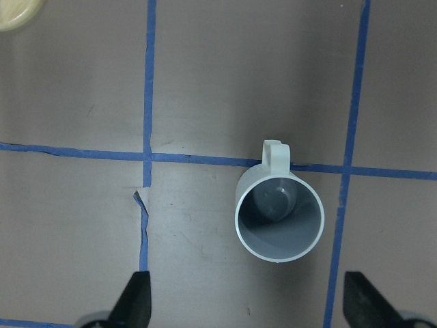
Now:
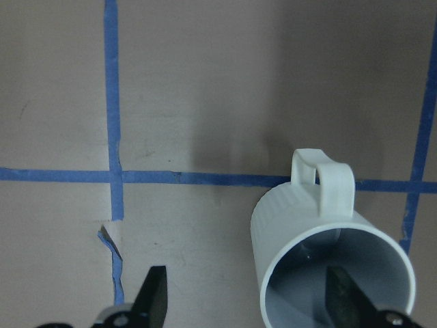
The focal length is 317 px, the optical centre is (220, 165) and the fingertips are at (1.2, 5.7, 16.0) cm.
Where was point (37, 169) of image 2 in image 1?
[96, 150]
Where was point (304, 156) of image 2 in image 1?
[266, 142]
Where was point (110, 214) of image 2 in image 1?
[142, 183]
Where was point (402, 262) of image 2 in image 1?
[317, 202]
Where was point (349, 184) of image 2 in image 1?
[287, 155]
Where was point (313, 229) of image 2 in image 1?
[264, 177]
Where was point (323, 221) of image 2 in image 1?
[271, 174]
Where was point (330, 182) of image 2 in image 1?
[275, 153]
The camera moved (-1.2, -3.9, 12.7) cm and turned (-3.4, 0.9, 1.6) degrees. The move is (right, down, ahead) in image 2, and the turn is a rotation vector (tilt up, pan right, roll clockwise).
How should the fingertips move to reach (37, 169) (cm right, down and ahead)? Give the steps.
Same point in image 1: (96, 150)
Lens distortion: small
Without the rotation = (96, 150) rotated by (3.4, -0.9, -1.6) degrees = (89, 135)
Shift in x = 89 - 37 = 52 px
Pixels from centre = 89 - 220 = -131 px
Depth = (focal length × move right - pixels from centre × move ahead) / shift = (317 × (-1.2) - (-131) × 12.7) / 52 = (-380.4 - (-1663.7)) / 52 = 1283.3 / 52 = 24.7 cm
Right of the camera = (x - centre x) × depth / focal length = (37 - 220) × 24.7 / 317 = -14.3 cm
Down from the camera = (y - centre y) × depth / focal length = (169 - 165) × 24.7 / 317 = 0.3 cm
Offset = (right, down, depth) - fingertips = (-14.3, 0.3, 24.7) - (1.2, 5.7, 16.0) = (-15.5, -5.4, 8.7) cm
Would closing now pinch that exact spot? no
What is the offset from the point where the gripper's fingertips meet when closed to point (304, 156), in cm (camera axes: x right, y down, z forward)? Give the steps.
Same point in image 1: (266, 142)
Lens distortion: small
Without the rotation = (266, 142) rotated by (3.4, -0.9, -1.6) degrees = (260, 122)
Shift in x = 260 - 304 = -44 px
Pixels from centre = 260 - 220 = 40 px
Depth = (focal length × move right - pixels from centre × move ahead) / shift = (317 × (-1.2) - 40 × 12.7) / (-44) = (-380.4 - 508) / (-44) = -888.4 / (-44) = 20.2 cm
Right of the camera = (x - centre x) × depth / focal length = (304 - 220) × 20.2 / 317 = 5.4 cm
Down from the camera = (y - centre y) × depth / focal length = (156 - 165) × 20.2 / 317 = -0.6 cm
Offset = (right, down, depth) - fingertips = (5.4, -0.6, 20.2) - (1.2, 5.7, 16.0) = (4.2, -6.3, 4.2) cm
Would closing now pinch that exact spot? no
